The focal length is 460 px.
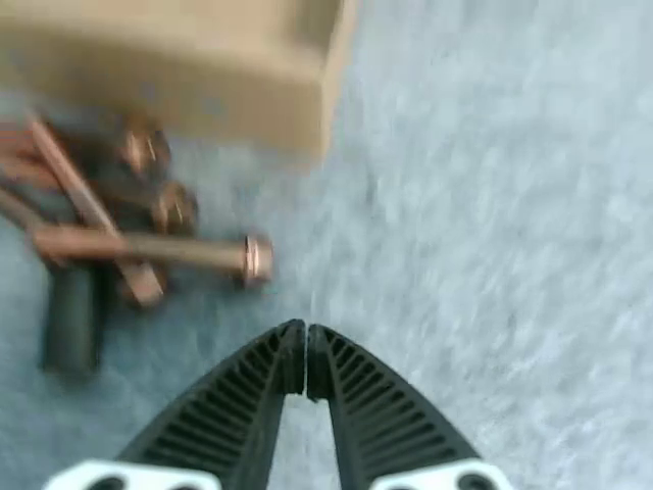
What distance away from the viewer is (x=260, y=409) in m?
0.09

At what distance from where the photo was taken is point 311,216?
0.18 m

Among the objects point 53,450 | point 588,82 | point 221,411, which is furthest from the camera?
point 588,82

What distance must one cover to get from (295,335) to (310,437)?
0.05 meters

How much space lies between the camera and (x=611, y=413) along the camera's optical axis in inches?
6.41

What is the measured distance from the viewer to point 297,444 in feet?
0.51

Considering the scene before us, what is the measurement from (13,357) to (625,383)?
0.22m

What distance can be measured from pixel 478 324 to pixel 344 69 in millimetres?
114

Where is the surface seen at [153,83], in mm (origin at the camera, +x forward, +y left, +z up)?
(149, 60, 52)

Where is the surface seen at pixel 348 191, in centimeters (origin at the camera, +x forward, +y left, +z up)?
(17.9, -0.4, 2.1)

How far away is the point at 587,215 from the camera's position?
0.18 meters

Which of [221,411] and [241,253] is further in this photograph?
[241,253]

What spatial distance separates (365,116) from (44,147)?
119 mm

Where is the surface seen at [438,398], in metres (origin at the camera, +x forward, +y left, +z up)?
(0.162, -0.035, -0.054)

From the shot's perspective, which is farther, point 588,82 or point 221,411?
point 588,82

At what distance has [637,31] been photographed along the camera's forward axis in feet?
0.66

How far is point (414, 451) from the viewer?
0.08 metres

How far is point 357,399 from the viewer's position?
0.10 m

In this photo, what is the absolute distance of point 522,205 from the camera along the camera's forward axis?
18.0cm

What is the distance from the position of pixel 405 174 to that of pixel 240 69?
3.01 inches

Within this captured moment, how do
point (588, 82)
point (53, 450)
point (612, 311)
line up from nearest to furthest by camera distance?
point (53, 450) → point (612, 311) → point (588, 82)

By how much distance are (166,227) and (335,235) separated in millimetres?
60

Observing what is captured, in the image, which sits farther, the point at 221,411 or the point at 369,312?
the point at 369,312
